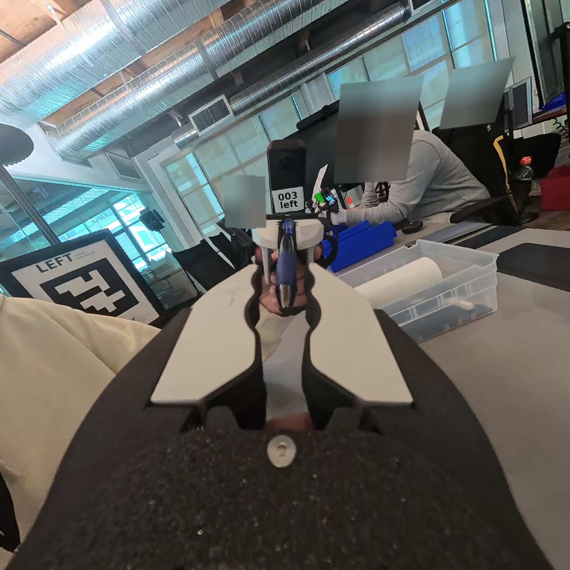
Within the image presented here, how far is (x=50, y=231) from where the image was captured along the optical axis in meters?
1.347

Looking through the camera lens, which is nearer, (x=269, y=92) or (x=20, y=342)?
(x=20, y=342)

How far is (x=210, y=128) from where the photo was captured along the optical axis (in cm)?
402.4

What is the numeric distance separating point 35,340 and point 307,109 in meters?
5.457

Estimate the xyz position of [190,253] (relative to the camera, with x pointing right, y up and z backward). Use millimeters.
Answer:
(-544, 182, -1380)

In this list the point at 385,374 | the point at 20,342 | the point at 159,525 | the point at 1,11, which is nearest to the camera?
the point at 159,525

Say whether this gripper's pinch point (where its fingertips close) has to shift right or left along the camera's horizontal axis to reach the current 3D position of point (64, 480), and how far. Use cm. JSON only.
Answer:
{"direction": "left", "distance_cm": 4.4}

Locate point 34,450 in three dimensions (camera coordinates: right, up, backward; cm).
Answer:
(-30.1, -19.9, -28.7)

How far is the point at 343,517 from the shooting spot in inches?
1.61

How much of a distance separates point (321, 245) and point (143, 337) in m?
0.380

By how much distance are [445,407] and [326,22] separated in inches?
219.88

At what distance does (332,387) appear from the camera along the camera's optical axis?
6.7 centimetres

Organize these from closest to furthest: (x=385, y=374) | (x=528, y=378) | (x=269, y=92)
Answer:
(x=385, y=374)
(x=528, y=378)
(x=269, y=92)

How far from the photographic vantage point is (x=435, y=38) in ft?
14.410

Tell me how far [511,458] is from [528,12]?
104.3 cm

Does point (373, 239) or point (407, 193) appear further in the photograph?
point (407, 193)

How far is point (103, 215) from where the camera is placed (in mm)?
4392

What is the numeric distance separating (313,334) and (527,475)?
11.50 inches

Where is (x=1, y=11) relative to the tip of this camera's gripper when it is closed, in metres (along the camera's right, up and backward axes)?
(-2.433, 2.334, -1.906)

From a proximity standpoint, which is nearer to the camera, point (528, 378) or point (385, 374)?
point (385, 374)

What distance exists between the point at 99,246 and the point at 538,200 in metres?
3.330

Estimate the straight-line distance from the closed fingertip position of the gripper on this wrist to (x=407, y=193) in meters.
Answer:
1.157

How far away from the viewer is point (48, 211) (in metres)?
3.704

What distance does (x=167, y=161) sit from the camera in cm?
482.4

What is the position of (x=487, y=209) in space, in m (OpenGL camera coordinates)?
(0.898, 0.334, -1.060)

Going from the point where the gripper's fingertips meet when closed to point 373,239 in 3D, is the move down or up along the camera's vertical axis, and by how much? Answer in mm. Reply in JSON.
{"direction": "up", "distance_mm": 168}

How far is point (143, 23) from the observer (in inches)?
80.02
